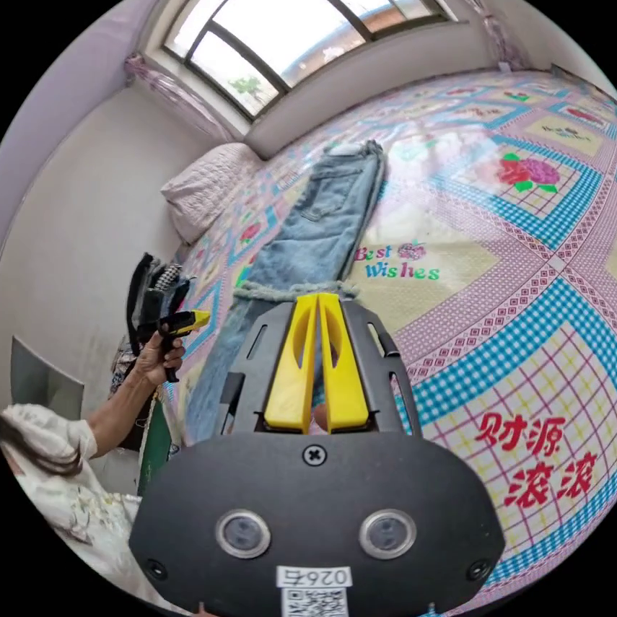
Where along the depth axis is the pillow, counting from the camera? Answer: The depth is 1.394 m.
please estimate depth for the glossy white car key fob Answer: I'd need a view that shows the glossy white car key fob, and this one doesn't.
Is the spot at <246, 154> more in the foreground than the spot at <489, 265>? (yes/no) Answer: no
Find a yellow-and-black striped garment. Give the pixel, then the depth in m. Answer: No yellow-and-black striped garment in view, so I can't say.
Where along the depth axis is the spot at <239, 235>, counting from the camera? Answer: Roughly 0.767 m from the viewpoint.
